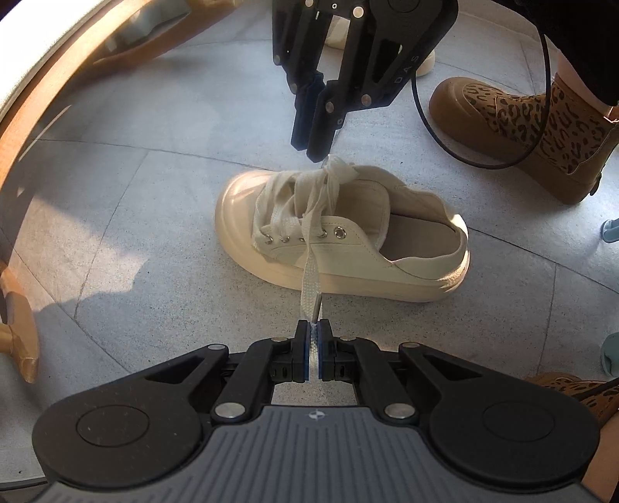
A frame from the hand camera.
<question>The spot at pixel (536, 178) vs the spot at pixel (244, 406): how much deeper into the scene is the first?
Options: 75.5 centimeters | 139.1 centimeters | 41.0 centimeters | 22.2 centimeters</question>
<answer>22.2 centimeters</answer>
<question>Taking depth into account, what's the distance between the spot at pixel (244, 406) and the spot at pixel (328, 394)?
Options: 38.8 centimeters | 7.1 centimeters | 22.0 centimeters | 12.5 centimeters</question>
<answer>22.0 centimeters</answer>
<question>Range to the spot at pixel (328, 394)?
Options: 37.9 centimeters | 25.8 centimeters</question>
<answer>25.8 centimeters</answer>
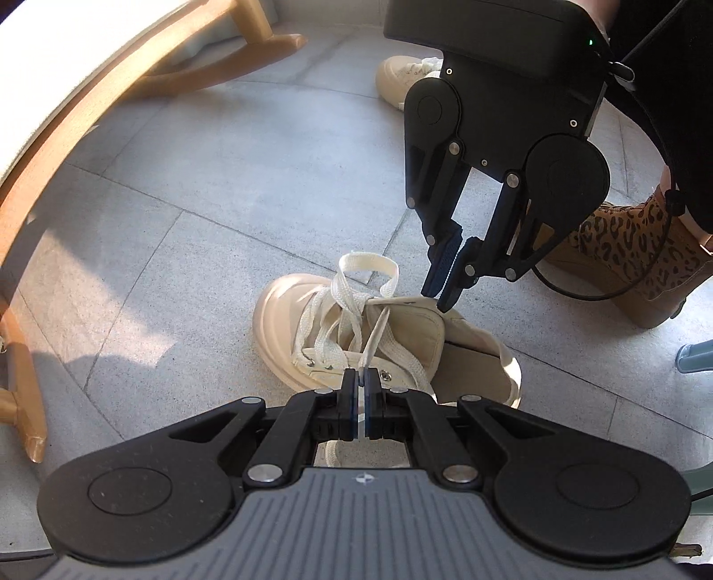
<question>The spot at pixel (188, 81) vs the spot at pixel (363, 331): how much deeper into the scene is the first?
Options: 16.4 centimeters | 25.3 centimeters</question>
<answer>25.3 centimeters</answer>
<question>Taking depth into account, what's the distance between the spot at pixel (188, 81) and the spot at pixel (518, 308)?
Options: 70.5 centimeters | 35.7 centimeters</question>
<answer>70.5 centimeters</answer>
<question>Range to the spot at pixel (518, 308)?
Options: 22.5 centimeters | 47.5 centimeters | 32.7 centimeters | 15.5 centimeters</question>
<answer>32.7 centimeters</answer>
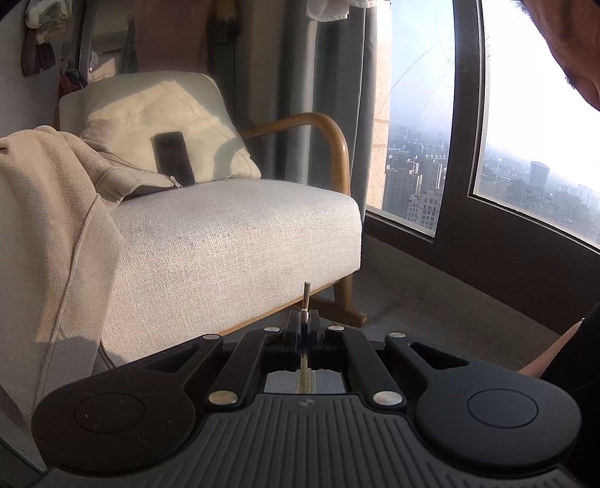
<question>The spot at pixel (515, 146) vs the spot at pixel (248, 221): how much deeper into the scene is the first?
Options: 33.3 centimeters | 138.6 centimeters | 68.0 centimeters | 16.3 centimeters</question>
<answer>16.3 centimeters</answer>
<question>Taking depth into account, what's the distance between the spot at pixel (515, 146) and the spot at pixel (234, 296)?
Options: 48.2 centimeters | 77.4 centimeters</question>
<answer>77.4 centimeters</answer>
<question>Range to the spot at pixel (143, 414)?
Options: 9.3 centimeters | 4.6 centimeters</question>
<answer>4.6 centimeters</answer>
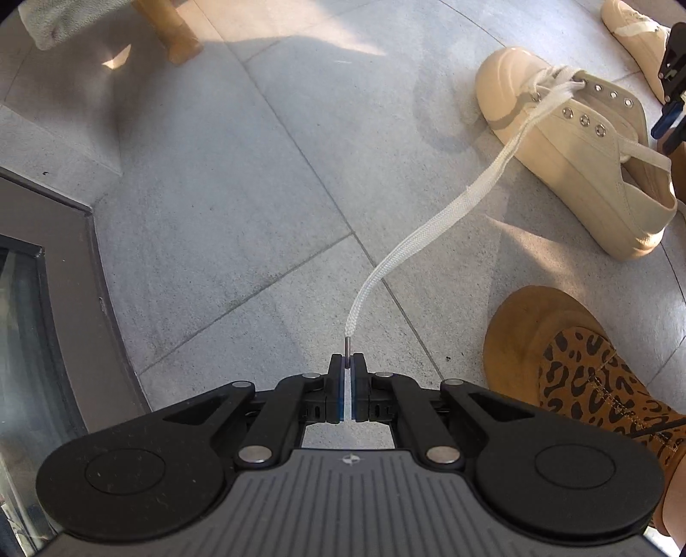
<question>Taking depth into account, what's the distance between the spot at pixel (356, 435) and the spot at pixel (475, 85)?
Options: 38.0 centimeters | 79.8 centimeters</question>
<answer>38.0 centimeters</answer>
<question>Range to the spot at pixel (437, 369)?
Options: 25.6 centimeters | 42.2 centimeters | 69.5 centimeters | 15.5 centimeters</question>
<answer>25.6 centimeters</answer>
